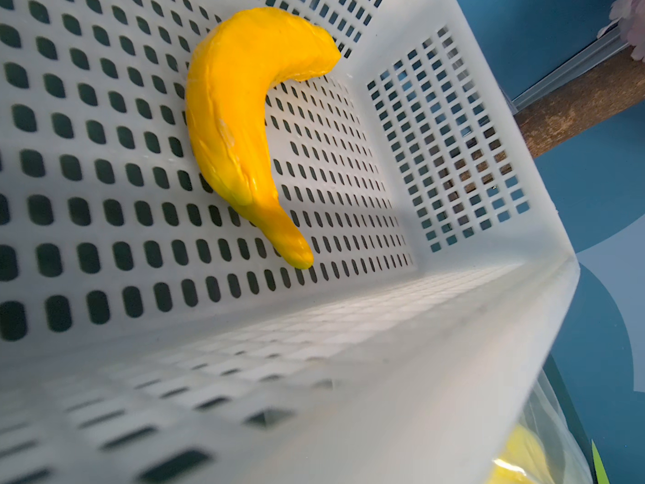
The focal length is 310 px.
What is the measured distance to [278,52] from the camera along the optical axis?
0.175 metres

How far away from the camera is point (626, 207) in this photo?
1.368ft

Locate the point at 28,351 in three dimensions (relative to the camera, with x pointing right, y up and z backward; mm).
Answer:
(-78, -27, -89)

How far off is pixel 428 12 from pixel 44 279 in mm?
280

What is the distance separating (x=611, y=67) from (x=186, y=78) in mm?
380

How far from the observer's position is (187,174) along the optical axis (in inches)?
5.43

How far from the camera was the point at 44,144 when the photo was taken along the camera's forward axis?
4.26 inches

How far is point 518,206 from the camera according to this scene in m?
0.208

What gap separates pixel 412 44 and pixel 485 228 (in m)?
0.151

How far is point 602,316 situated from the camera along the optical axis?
429mm

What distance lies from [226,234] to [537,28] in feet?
1.535

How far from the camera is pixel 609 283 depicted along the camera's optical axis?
42.8 centimetres

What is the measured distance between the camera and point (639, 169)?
1.340 feet

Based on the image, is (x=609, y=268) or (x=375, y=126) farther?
(x=609, y=268)

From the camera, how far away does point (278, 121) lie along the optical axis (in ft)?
0.624

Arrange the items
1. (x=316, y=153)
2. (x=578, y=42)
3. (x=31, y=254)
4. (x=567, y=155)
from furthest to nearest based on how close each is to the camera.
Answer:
(x=567, y=155), (x=578, y=42), (x=316, y=153), (x=31, y=254)

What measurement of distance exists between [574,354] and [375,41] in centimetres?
51.1

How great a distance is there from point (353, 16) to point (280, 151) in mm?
136

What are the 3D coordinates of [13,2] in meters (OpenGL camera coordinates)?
(-0.106, 0.078, -0.119)

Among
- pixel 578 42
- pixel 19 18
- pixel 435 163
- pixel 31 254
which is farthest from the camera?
pixel 578 42

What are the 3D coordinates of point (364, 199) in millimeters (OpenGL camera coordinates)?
(31, 29, -223)

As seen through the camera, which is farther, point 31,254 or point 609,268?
point 609,268

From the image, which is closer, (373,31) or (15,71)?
(15,71)
